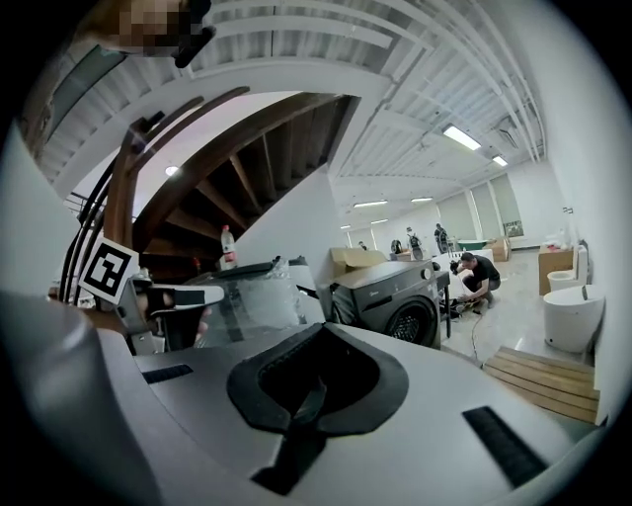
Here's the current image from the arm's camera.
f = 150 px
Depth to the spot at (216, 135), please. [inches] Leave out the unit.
26

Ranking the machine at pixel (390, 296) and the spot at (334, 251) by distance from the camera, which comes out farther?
spot at (334, 251)

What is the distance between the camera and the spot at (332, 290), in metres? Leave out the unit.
1.14

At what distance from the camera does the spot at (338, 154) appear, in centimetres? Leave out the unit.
182

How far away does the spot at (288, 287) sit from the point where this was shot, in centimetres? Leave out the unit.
70

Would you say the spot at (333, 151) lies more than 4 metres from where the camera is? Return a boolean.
False

